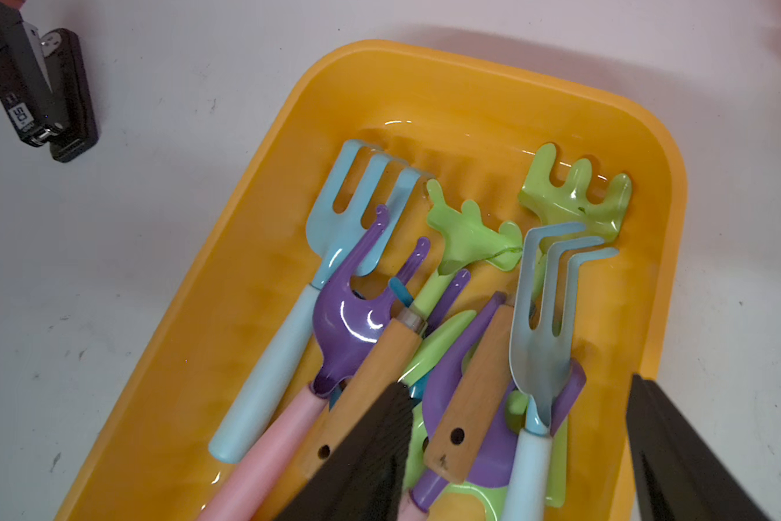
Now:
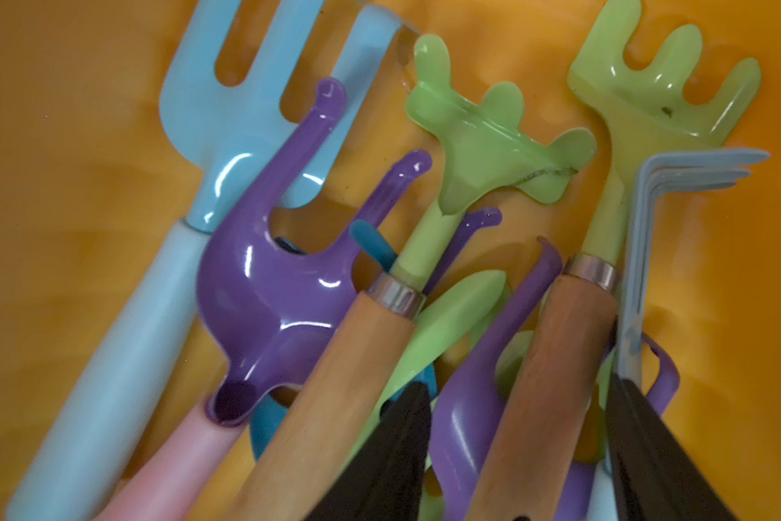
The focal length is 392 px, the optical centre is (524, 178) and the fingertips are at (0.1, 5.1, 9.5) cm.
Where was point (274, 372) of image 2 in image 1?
[346, 368]
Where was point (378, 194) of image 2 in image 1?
[405, 266]
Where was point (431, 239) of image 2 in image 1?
[433, 290]
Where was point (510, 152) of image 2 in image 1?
[478, 238]
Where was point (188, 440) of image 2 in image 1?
[301, 402]
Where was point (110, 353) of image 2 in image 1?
[269, 354]
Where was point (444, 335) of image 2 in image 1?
[442, 345]
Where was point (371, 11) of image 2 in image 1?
[406, 170]
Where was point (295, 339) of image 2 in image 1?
[360, 348]
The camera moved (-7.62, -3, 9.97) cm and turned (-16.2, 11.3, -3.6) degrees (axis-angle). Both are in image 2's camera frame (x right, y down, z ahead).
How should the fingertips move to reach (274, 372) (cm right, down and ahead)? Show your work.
Match in image 1: (346, 368)
Lens distortion: small
Corrected for the turn = (346, 368) rotated by (16.2, -11.3, 3.6) degrees = (255, 244)
Parallax in y = 244 - 372 = -128 px
Pixels from centre = 244 - 178 = 66 px
Depth = (focal length * move down - pixels from centre * move ahead) / parallax = (392 * (-3) - 66 * 9.97) / (-128) = (-1176 - 658.02) / (-128) = -1834.02 / (-128) = 14.3 cm
Right of the camera ~ -9.1 cm
Down from the camera ~ 6.7 cm
Offset = (right, down, depth) - fingertips = (-9.1, 6.7, 14.3) - (0.1, 5.1, 9.5) = (-9.2, 1.6, 4.8) cm
Is that point where the fingertips would close? no
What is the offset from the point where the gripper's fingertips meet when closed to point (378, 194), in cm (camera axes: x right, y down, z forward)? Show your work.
Match in image 1: (405, 266)
Lens distortion: small
Corrected for the turn = (405, 266) rotated by (16.2, -11.3, 3.6) degrees = (315, 145)
Parallax in x = 315 - 378 = -63 px
Pixels from centre = 315 - 524 = -209 px
Depth = (focal length * move right - pixels from centre * move ahead) / parallax = (392 * (-7.62) - (-209) * 9.97) / (-63) = (-2987.04 - (-2083.73)) / (-63) = -903.31 / (-63) = 14.3 cm
Right of the camera = (x - centre x) * depth / focal length = (378 - 524) * 14.3 / 392 = -5.3 cm
Down from the camera = (y - centre y) * depth / focal length = (194 - 178) * 14.3 / 392 = 0.6 cm
Offset = (right, down, depth) - fingertips = (-5.3, 0.6, 14.3) - (0.1, 5.1, 9.5) = (-5.4, -4.5, 4.8) cm
Is that point where the fingertips would close? no
